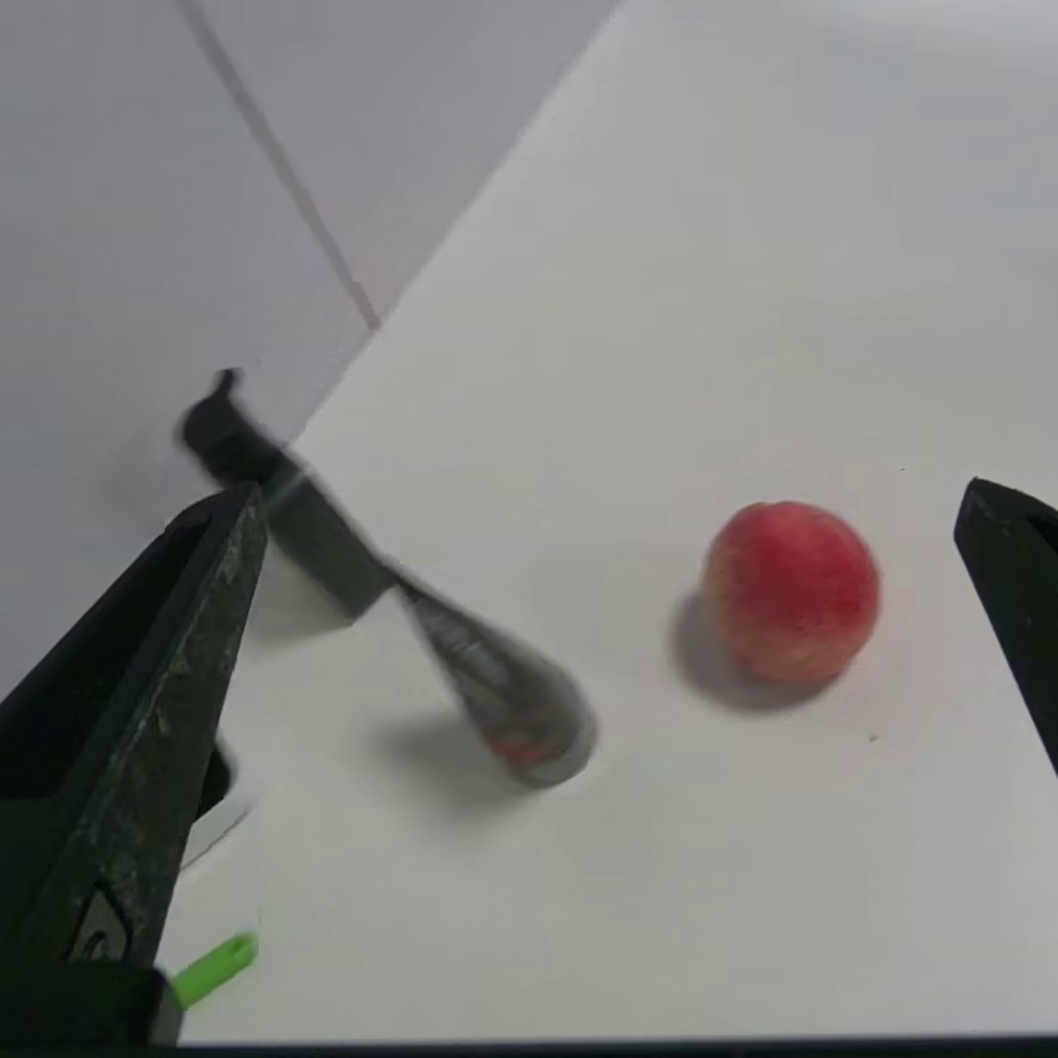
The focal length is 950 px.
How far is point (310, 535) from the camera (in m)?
0.46
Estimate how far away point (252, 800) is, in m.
0.47
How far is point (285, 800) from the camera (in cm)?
46.8
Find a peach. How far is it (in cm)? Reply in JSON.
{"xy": [789, 589], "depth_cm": 37.5}
